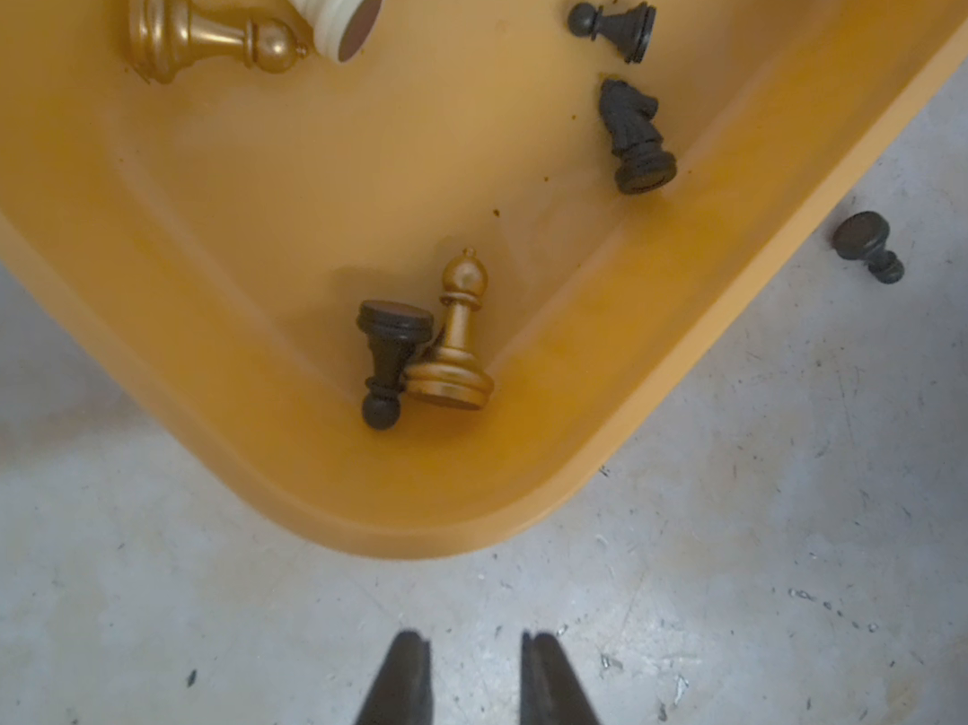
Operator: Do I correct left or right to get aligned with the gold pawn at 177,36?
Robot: left
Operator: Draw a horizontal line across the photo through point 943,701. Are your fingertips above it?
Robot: yes
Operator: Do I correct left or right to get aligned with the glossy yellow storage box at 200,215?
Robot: left
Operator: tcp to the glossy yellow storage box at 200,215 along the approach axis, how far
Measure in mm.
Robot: 96mm
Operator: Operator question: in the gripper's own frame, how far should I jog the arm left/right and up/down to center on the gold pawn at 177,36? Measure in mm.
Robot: 69mm to the left, 75mm up
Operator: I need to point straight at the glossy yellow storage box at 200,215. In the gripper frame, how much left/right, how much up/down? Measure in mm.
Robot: 69mm to the left, 32mm up
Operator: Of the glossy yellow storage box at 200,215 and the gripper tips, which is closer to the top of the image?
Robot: the glossy yellow storage box at 200,215
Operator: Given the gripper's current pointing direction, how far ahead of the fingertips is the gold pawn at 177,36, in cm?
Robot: 10.2cm
